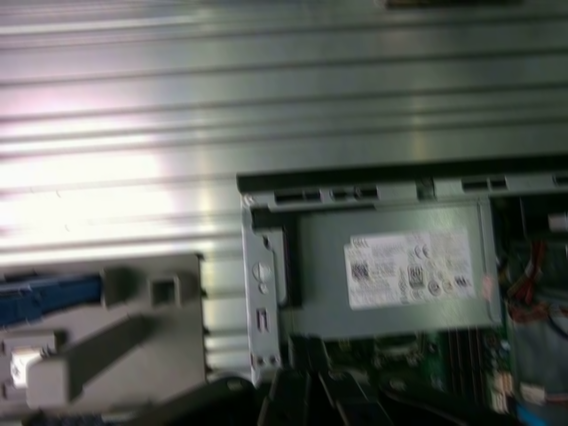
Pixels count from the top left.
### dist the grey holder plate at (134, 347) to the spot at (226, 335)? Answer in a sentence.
My estimate is 90 mm.

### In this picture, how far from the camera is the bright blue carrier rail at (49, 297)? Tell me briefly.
Roughly 251 mm.

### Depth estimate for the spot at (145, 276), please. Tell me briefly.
Approximately 363 mm.

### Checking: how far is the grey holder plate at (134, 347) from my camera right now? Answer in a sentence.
Its depth is about 342 mm.

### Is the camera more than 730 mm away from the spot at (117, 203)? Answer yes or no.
no

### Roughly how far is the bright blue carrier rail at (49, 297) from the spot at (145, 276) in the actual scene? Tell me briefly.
approx 115 mm

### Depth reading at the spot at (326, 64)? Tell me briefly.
About 384 mm.

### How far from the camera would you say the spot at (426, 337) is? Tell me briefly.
351 mm or so.

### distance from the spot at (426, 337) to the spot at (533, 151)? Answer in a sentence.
I'd say 237 mm.

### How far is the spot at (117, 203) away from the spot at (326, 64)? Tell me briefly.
271 mm

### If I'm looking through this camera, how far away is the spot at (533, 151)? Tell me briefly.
Close to 383 mm.

